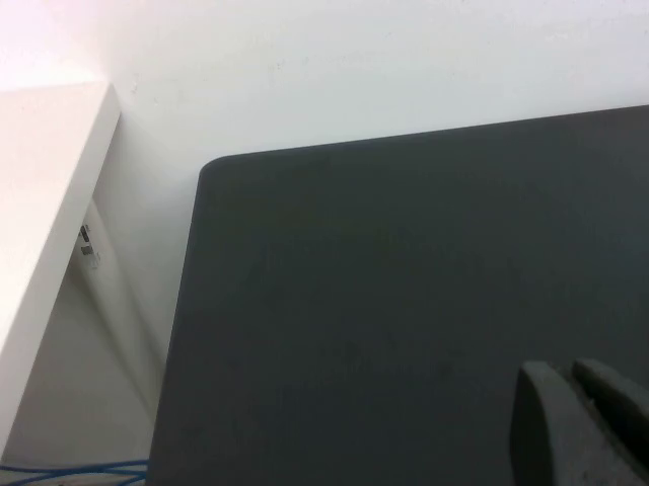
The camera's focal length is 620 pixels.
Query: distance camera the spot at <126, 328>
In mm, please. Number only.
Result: 723
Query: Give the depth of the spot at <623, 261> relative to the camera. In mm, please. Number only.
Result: 476
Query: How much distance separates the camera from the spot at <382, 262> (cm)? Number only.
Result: 49.5
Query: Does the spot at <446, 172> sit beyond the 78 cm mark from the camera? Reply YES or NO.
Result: NO.
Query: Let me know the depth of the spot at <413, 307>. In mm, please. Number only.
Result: 454
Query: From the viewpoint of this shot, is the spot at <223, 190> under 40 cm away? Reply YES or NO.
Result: NO.
